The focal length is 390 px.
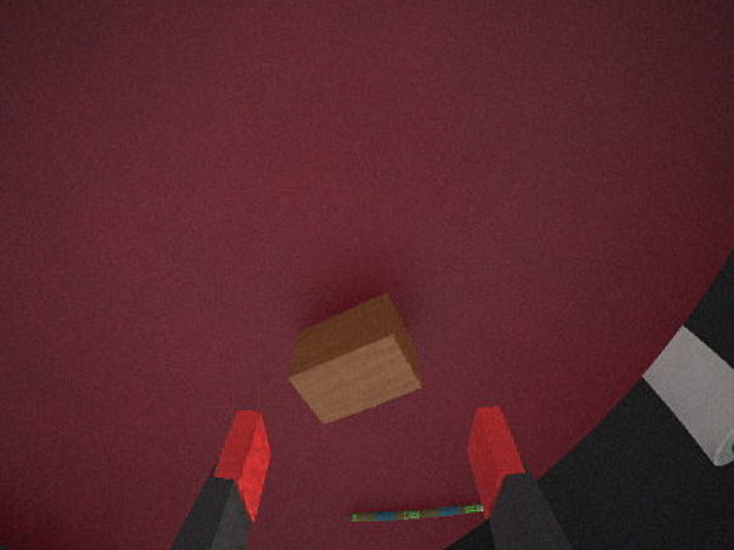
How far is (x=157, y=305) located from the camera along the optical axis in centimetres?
19.7

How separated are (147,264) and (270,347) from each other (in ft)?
0.270

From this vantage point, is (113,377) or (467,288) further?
(113,377)

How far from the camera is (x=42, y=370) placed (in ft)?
0.713

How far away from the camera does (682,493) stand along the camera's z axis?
33.5 centimetres

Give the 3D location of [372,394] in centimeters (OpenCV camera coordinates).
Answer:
(0.3, 5.4, 17.0)

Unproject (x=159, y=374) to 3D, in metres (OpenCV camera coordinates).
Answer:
(-0.131, 0.062, 0.216)

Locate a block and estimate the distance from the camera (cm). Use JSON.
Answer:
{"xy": [354, 360], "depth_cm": 16.2}

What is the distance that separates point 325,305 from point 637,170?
0.186 metres

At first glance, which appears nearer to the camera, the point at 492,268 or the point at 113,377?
the point at 492,268

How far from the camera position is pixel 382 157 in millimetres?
171

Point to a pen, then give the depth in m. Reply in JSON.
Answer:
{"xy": [414, 513], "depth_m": 0.265}

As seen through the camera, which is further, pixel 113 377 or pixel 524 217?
pixel 113 377

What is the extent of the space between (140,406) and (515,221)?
26.2cm

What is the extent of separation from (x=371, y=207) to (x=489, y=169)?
0.194ft

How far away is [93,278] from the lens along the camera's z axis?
7.47 inches

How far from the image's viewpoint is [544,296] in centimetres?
19.9

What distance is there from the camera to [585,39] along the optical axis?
0.147 m

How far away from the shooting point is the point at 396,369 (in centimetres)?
16.5
